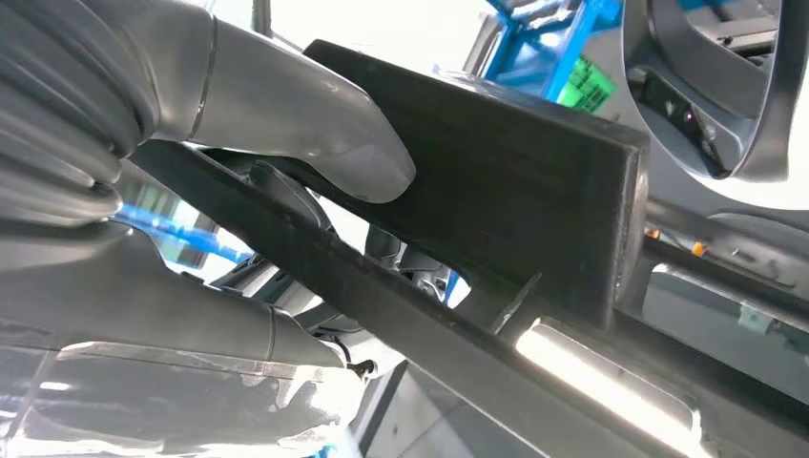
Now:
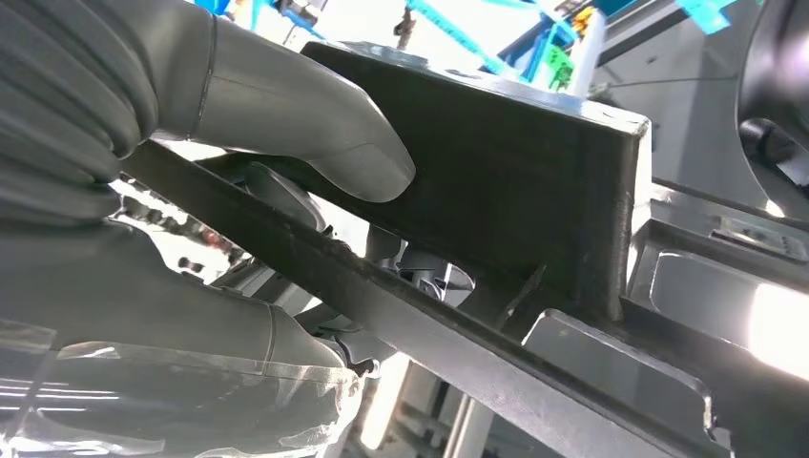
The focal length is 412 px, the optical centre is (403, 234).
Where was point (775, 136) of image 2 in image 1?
[652, 82]
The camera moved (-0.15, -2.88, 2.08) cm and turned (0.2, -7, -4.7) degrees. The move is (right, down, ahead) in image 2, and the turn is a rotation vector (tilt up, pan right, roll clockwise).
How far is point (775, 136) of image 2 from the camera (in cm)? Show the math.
In image 1: (652, 82)
Lens distortion: small
Without the rotation = (652, 82) rotated by (-0.2, 7, 4.7) degrees = (739, 95)
Parallax in y = 95 - 136 = -41 px
Pixels from centre = 95 - 234 = -139 px
Depth = (focal length × move down - pixels from centre × move ahead) / parallax = (412 × (-2.88) - (-139) × 2.08) / (-41) = (-1186.56 - (-289.12)) / (-41) = -897.44 / (-41) = 21.9 cm
